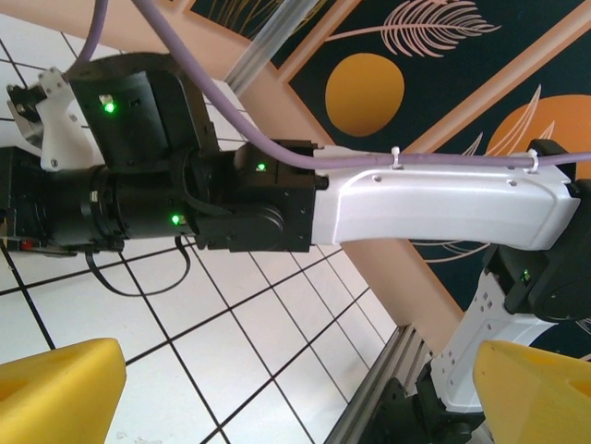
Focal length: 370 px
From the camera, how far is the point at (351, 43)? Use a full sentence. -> The distance between the lens and the point at (351, 43) is 80.0 cm.
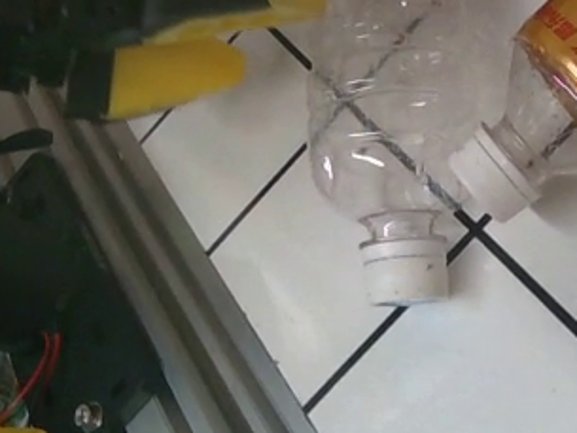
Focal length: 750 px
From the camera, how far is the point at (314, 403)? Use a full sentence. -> The distance between the lens and the point at (314, 403) is 29.7 cm.
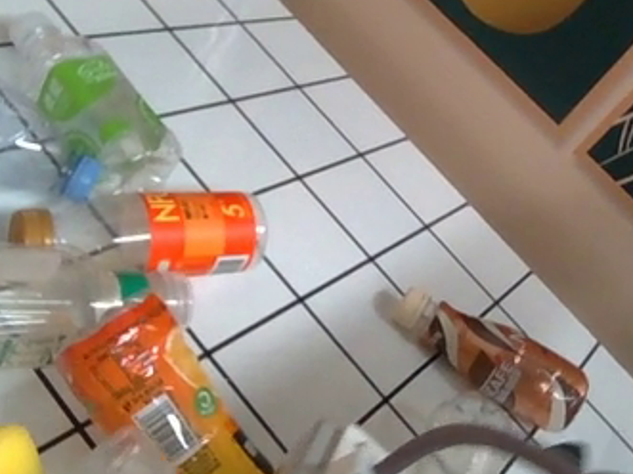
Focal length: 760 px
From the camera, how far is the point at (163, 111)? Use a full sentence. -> The distance between the lens and the point at (163, 111) is 65.8 cm.
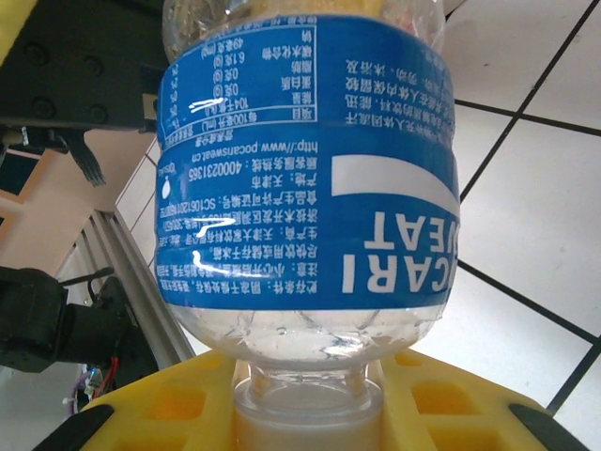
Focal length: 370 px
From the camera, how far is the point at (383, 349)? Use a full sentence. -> The distance between the lens and the point at (383, 349) is 6.5 cm.
